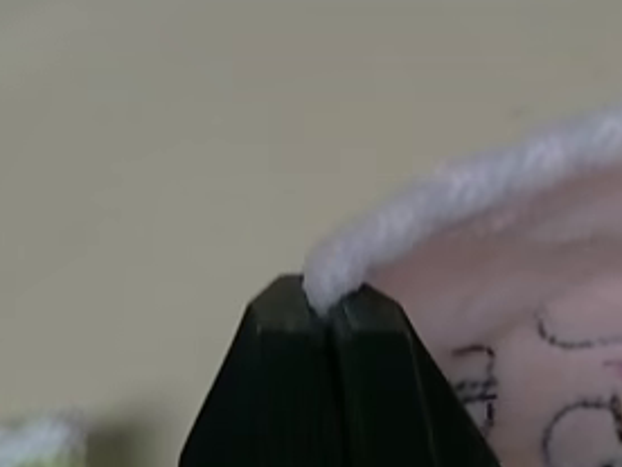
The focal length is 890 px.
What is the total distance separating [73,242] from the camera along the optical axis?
0.852 ft

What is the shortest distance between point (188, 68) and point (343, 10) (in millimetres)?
52

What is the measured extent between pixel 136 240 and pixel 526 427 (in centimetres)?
13.2

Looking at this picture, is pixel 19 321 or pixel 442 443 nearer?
pixel 442 443

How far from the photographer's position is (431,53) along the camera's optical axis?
0.26 meters

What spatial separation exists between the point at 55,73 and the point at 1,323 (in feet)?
0.31

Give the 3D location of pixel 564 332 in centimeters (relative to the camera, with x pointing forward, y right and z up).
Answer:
(16.1, 4.4, -1.8)

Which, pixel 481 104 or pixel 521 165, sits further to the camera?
pixel 481 104

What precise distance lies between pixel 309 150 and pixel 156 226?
4.9cm

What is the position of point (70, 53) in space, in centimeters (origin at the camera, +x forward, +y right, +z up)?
(30.5, -8.4, 6.3)

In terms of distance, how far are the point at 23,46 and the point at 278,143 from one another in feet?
0.39

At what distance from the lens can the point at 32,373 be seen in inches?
9.44

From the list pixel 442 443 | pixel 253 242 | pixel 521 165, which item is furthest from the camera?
pixel 253 242

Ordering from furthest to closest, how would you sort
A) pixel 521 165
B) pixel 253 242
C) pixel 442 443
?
1. pixel 253 242
2. pixel 521 165
3. pixel 442 443

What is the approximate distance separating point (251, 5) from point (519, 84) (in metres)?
0.10

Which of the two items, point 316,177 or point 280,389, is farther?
point 316,177

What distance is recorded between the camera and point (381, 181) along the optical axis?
0.783 feet

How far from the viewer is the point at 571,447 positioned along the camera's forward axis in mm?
159

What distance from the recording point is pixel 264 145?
0.843 ft

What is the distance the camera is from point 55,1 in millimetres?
323

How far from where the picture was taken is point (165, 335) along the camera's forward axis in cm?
23.4

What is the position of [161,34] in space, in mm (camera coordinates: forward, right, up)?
(295, -50, 66)

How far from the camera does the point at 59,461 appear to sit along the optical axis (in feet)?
0.56
